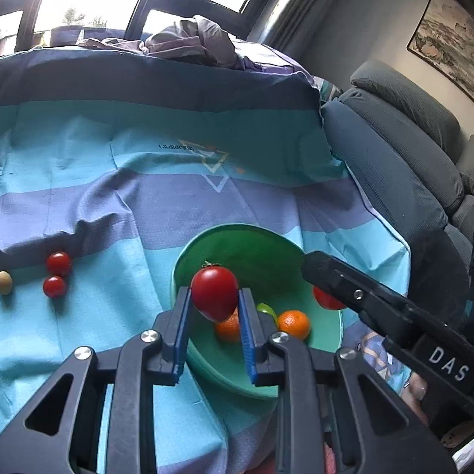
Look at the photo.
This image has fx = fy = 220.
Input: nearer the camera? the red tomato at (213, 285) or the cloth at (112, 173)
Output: the red tomato
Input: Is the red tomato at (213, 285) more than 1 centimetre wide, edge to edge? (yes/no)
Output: yes
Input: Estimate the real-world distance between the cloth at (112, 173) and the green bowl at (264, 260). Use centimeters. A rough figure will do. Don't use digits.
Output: twenty-seven centimetres
